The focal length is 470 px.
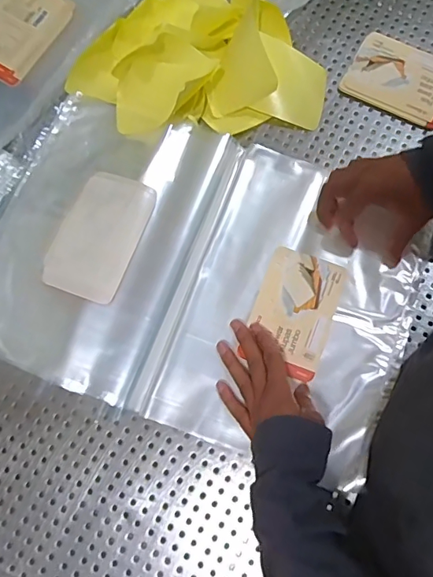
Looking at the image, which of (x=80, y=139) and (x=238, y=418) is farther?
(x=80, y=139)

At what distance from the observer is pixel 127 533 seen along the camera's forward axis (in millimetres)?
490

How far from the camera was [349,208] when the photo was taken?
0.456 m

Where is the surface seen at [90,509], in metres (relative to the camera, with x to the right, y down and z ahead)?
(-0.119, 0.214, 0.498)

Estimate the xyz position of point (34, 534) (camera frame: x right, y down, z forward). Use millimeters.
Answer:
(-172, 235, 501)

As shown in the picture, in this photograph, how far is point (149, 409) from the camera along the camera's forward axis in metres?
0.492

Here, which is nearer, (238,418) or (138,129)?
(238,418)

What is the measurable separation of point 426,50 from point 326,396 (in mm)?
435

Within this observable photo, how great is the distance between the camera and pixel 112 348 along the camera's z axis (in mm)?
502

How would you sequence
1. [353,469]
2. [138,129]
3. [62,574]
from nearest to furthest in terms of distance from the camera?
[353,469] → [62,574] → [138,129]

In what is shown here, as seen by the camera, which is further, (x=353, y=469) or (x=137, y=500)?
(x=137, y=500)

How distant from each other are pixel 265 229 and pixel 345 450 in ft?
0.793

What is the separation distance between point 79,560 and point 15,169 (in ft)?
1.395

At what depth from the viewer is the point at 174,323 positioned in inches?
20.07

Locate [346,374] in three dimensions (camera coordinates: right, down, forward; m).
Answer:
(0.134, 0.086, 0.476)

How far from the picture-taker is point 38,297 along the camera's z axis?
0.519m

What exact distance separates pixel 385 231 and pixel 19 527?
18.18 inches

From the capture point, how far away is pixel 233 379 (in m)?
0.497

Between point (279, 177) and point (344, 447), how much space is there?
29.5 centimetres

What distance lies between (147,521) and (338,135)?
0.467m

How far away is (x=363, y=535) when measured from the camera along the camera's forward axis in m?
0.417

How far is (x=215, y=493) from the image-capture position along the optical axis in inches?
19.33

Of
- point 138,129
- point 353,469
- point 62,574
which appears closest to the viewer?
point 353,469
